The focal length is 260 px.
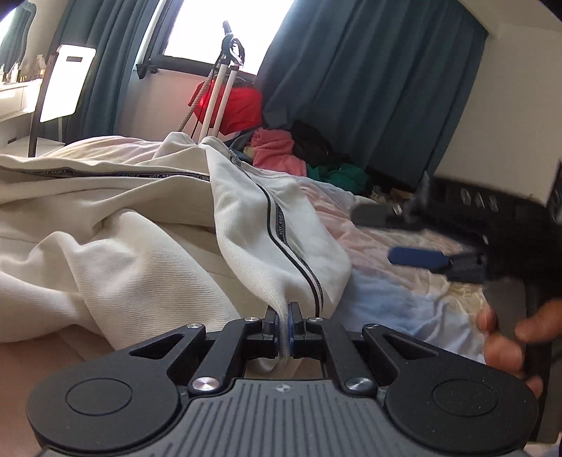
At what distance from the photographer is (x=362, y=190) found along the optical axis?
4.282 ft

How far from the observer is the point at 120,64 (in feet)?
3.535

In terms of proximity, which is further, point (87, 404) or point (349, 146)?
point (349, 146)

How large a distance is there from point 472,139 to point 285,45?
1.528 m

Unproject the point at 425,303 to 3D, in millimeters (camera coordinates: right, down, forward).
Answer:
(242, 98, 392)

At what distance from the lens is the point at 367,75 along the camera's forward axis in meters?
1.428

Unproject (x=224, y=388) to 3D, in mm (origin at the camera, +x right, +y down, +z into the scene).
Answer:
(-15, 38, 61)

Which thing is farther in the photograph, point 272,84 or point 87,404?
point 272,84

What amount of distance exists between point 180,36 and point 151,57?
0.762 ft

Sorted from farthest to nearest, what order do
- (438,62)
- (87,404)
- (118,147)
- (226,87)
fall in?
1. (438,62)
2. (226,87)
3. (118,147)
4. (87,404)

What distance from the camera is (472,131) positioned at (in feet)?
4.964

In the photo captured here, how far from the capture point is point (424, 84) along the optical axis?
1.477 metres

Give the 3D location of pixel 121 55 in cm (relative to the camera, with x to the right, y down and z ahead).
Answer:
(-97.5, -114.3, 103.9)

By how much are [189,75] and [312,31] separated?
81.5cm

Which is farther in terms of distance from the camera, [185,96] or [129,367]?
[185,96]

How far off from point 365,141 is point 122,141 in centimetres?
160.6

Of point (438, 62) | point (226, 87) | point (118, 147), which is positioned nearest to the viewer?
point (118, 147)

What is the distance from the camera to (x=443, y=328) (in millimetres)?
333

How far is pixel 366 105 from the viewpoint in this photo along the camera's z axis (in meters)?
1.528

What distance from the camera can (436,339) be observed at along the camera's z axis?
305 millimetres

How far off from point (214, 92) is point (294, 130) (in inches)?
26.75

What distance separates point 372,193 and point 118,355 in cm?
160.0

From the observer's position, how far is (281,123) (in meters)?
1.486
